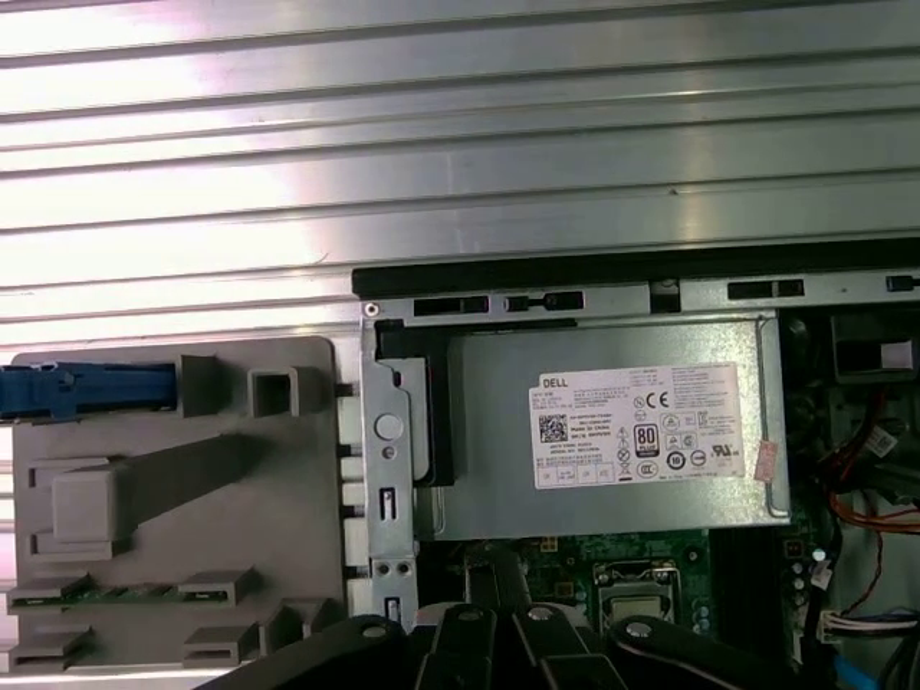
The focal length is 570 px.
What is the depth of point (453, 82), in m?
0.376
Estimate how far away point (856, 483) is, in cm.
30.3
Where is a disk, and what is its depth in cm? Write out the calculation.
Position in the image: (86, 390)
Edge pixels: (89, 362), (89, 413)
Apparent span = 413 - 362 = 51 px
Physical span ~ 2.4 cm
Distance = focal length * physical span / apparent span = 570 * 2.4 / 51 = 26.8 cm
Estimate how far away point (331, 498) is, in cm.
36.6
